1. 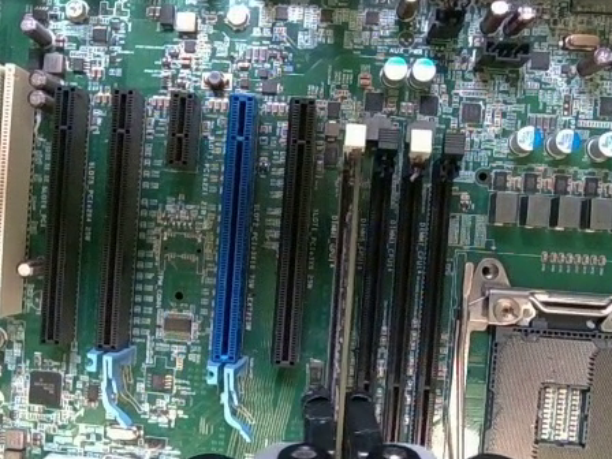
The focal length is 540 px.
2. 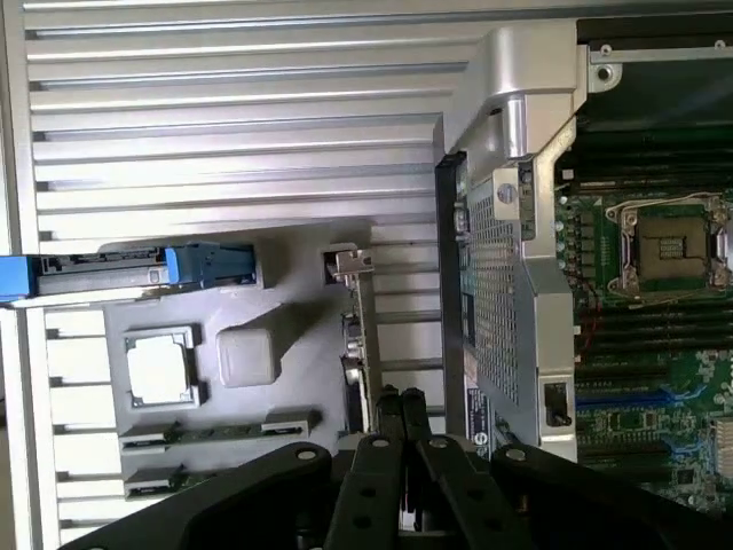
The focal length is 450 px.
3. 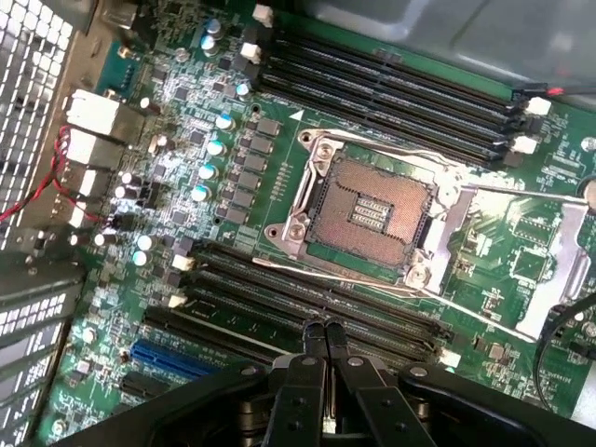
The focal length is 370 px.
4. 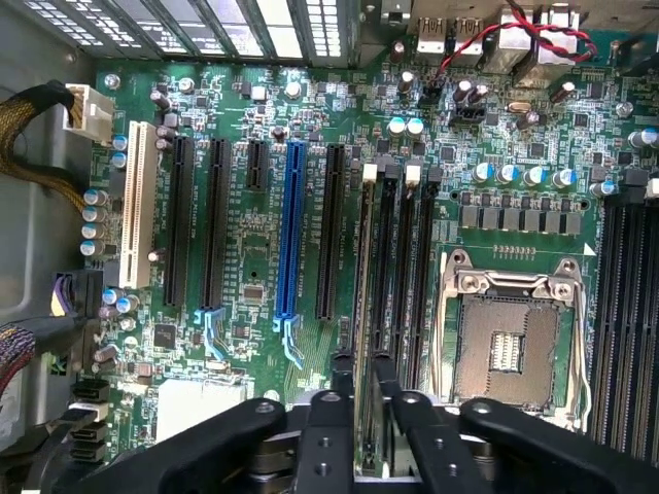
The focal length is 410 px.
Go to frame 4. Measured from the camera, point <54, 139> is 0.208 metres away.
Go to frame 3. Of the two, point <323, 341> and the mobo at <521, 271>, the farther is the mobo at <521, 271>.
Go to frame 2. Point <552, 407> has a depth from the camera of 0.201 metres.
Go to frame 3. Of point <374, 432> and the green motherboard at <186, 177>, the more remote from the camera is the green motherboard at <186, 177>.
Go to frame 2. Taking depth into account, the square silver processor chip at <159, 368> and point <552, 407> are 0.280 metres apart.
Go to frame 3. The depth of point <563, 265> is 0.142 metres.
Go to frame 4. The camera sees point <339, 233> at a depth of 0.213 metres.
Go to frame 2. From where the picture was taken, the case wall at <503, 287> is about 0.243 metres away.
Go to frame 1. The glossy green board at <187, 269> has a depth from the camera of 0.191 metres.
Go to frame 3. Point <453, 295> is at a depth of 0.203 metres.
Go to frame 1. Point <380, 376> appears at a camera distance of 0.184 metres.
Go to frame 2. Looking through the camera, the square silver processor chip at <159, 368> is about 0.342 metres away.
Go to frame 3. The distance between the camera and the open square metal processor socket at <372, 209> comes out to 0.203 metres.
